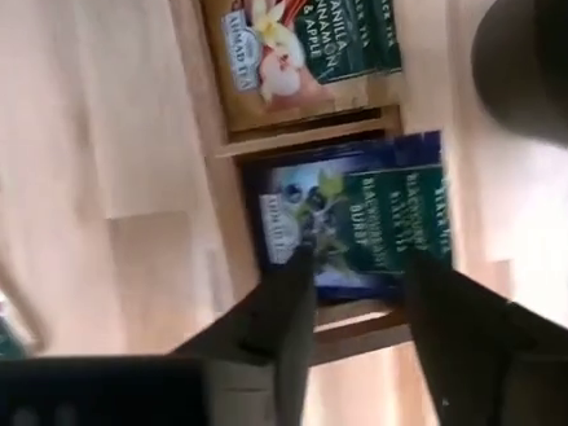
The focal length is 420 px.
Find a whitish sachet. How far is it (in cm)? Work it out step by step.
Position in the image: (307, 38)
Edge pixels: (213, 51), (394, 24)
Apparent size = sqrt((394 - 213)^2 + (51 - 24)^2) = 183 px
Physical size: about 7.4 cm
Depth = focal length * physical size / apparent size = 420 * 7.4 / 183 = 17.0 cm
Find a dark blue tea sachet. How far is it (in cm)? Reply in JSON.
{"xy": [357, 220], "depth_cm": 17.2}
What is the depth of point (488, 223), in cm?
23.0
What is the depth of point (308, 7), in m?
0.162
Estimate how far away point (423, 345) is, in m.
0.089
